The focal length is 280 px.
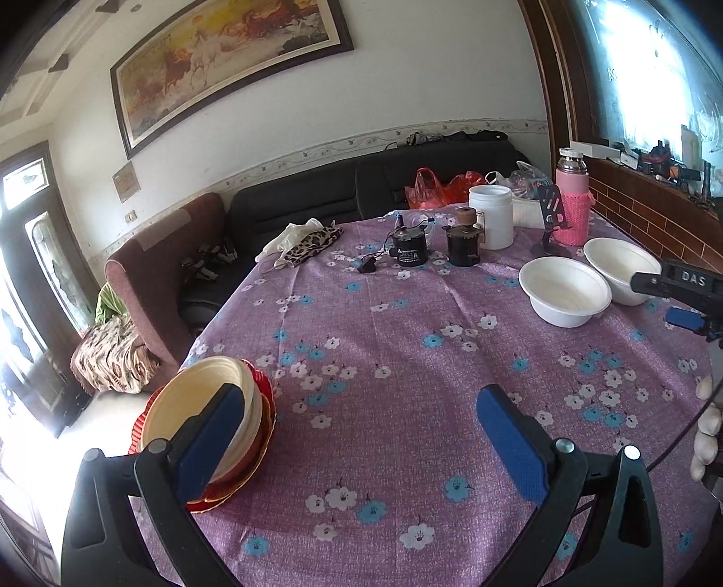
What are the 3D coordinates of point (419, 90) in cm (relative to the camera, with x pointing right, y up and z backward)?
(35.3, 129.3, -129.1)

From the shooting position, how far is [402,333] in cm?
34.7

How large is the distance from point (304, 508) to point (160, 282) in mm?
1344

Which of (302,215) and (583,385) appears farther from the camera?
(302,215)

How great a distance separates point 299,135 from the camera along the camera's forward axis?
148.1 cm

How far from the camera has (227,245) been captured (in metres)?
1.512

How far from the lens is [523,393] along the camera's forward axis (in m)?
0.234

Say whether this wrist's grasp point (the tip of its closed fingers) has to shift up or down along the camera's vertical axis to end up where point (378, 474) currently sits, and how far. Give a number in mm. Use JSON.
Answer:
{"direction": "down", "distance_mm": 112}

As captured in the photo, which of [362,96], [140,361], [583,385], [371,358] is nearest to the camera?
[583,385]

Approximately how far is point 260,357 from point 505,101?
1971 millimetres

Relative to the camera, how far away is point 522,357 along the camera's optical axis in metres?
0.268

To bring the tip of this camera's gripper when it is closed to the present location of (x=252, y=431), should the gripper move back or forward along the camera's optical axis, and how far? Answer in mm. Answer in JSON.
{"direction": "forward", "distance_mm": 74}

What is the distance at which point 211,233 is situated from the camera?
5.038 feet

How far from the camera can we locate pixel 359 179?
55.58 inches

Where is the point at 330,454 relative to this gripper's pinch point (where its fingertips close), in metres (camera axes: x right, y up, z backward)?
(-0.028, -0.106, -0.103)

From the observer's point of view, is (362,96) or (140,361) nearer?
(140,361)

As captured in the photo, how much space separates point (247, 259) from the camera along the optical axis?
5.041ft

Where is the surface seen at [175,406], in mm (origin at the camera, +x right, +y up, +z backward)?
(-216, -118, -254)

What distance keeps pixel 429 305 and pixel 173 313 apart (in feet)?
4.391

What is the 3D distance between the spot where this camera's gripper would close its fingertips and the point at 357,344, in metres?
0.220

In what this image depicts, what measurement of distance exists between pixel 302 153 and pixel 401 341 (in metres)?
1.626

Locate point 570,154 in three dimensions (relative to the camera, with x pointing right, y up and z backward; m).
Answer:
(0.369, 0.263, -0.330)

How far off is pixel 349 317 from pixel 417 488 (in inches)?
10.00

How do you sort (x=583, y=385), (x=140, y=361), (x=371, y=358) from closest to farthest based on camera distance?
1. (x=583, y=385)
2. (x=371, y=358)
3. (x=140, y=361)

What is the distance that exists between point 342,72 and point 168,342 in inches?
71.37

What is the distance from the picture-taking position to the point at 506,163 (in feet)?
4.156
